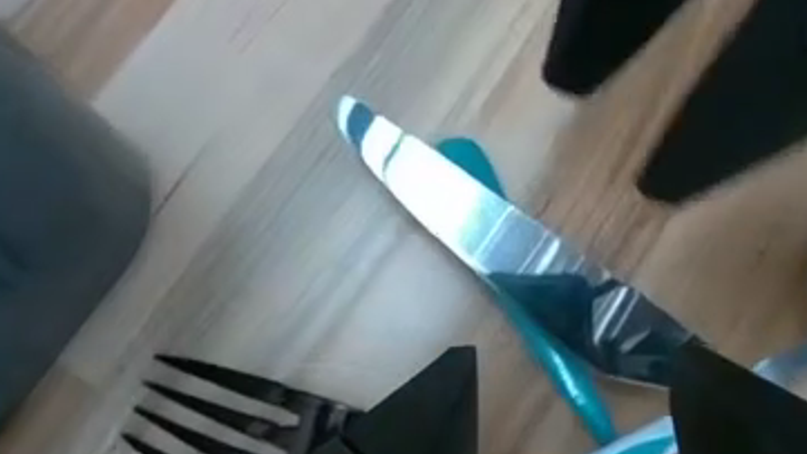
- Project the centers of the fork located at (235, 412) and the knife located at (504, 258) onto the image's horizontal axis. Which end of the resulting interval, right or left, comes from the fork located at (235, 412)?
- Left.
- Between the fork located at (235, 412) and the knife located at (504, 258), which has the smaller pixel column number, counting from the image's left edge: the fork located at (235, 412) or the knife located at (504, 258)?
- The fork.
